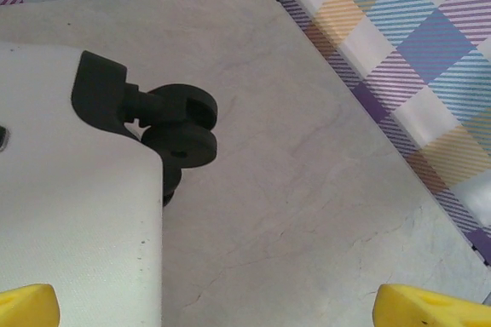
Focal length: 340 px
If you widened the canvas to add room next to the black wheel seen at x=180, y=128 on the side away from the white shell seen at x=49, y=227, which edge would you extend, left or right?
right

To carry something from the white shell seen at x=49, y=227 over to the black wheel seen at x=180, y=128, which direction in the camera image does the arm travel, right or left?
right

